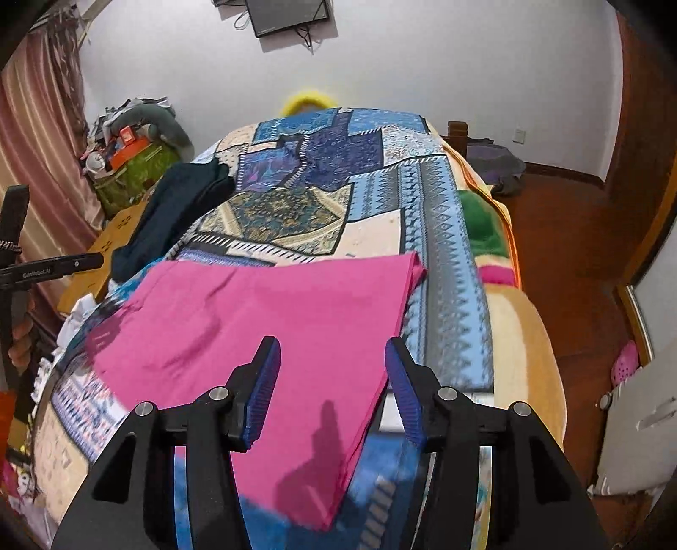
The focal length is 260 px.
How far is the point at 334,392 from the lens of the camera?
0.177m

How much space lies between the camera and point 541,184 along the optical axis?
117.7cm

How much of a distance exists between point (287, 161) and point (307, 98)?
0.906 m

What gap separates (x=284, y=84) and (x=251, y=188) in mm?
1123

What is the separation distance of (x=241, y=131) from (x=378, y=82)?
866 mm

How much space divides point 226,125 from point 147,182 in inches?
23.95

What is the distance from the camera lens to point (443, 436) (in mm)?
58

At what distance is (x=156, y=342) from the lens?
0.216 meters

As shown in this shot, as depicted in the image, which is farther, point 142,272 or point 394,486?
point 142,272

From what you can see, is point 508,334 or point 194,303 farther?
point 194,303

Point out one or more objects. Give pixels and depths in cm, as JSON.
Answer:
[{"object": "bedspread", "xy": [440, 262], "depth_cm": 27.4}, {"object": "pink pants", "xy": [262, 313], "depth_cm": 24.2}]

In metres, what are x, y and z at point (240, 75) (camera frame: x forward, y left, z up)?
(1.083, 0.513, 1.171)

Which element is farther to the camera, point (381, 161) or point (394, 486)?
point (381, 161)

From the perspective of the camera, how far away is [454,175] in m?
0.360

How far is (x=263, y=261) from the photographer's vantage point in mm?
353

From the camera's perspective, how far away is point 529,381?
0.149 meters

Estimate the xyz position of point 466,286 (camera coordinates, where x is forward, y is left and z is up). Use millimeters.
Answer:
(218, -125, -5)

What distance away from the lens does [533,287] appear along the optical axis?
0.809 meters
